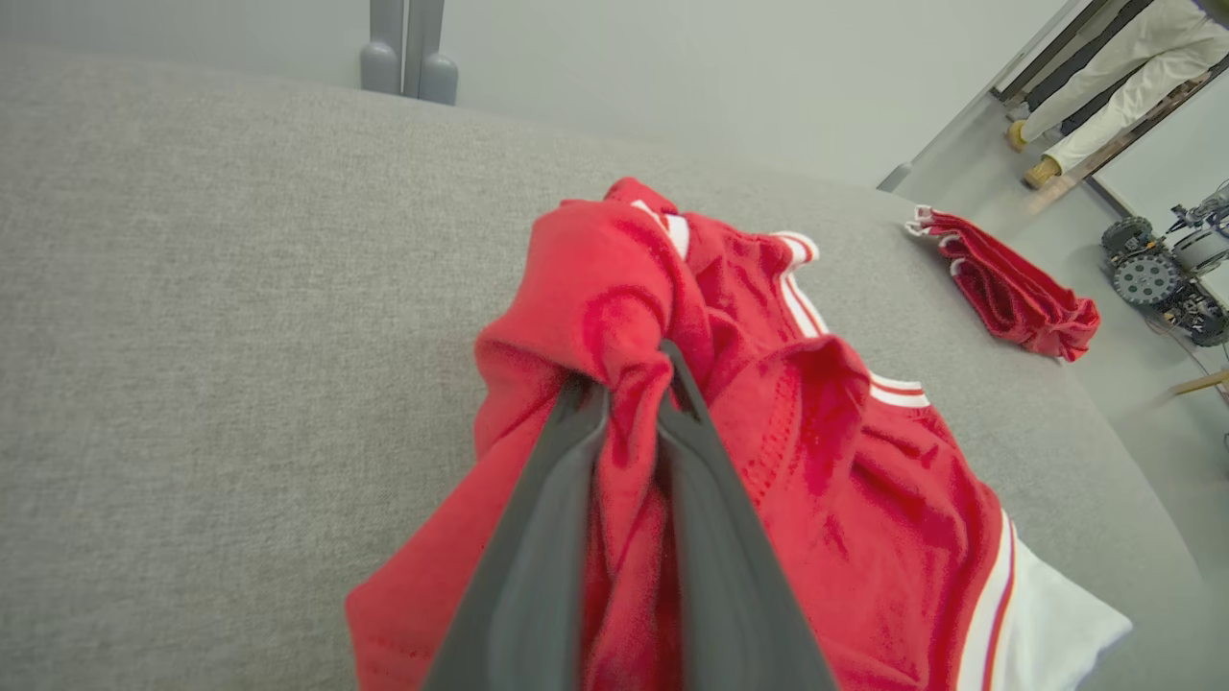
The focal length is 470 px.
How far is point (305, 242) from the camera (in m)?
0.20
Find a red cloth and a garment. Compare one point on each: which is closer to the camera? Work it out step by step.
Red cloth: at (1034, 313), depth ≈ 36.1 cm
Garment: at (910, 567), depth ≈ 21.0 cm
Depths: 21.0 < 36.1
Closer: garment
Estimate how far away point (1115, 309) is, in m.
1.97
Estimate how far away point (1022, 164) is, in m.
2.82
